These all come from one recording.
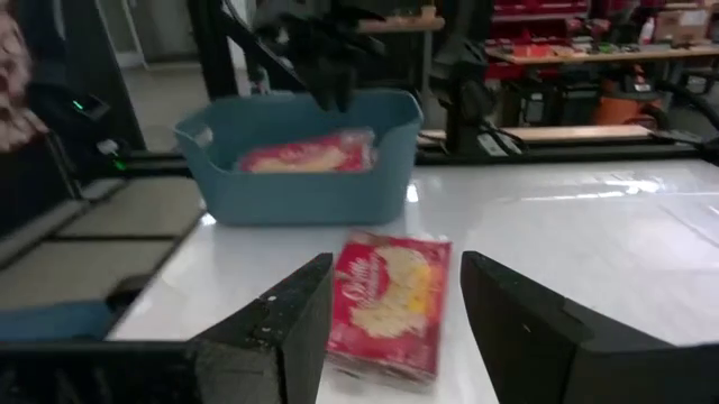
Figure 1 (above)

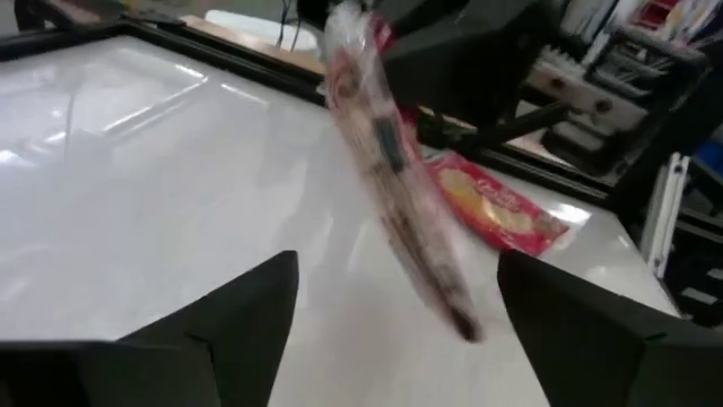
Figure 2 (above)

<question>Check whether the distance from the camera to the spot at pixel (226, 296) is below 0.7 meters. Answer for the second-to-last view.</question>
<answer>Yep.</answer>
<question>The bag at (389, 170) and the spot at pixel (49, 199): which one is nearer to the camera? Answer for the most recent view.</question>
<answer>Between the bag at (389, 170) and the spot at pixel (49, 199), the one closer to the camera is the bag at (389, 170).</answer>
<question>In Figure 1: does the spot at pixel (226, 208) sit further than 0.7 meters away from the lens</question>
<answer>Nope.</answer>
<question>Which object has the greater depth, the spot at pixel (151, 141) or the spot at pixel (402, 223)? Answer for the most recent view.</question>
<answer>Out of the spot at pixel (151, 141) and the spot at pixel (402, 223), the one further from the camera is the spot at pixel (151, 141).</answer>
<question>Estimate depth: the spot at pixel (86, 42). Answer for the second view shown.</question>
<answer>The spot at pixel (86, 42) is at a depth of 0.461 meters.</answer>
